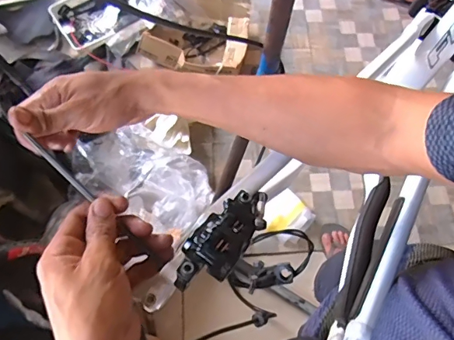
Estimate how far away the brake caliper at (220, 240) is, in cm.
35.5
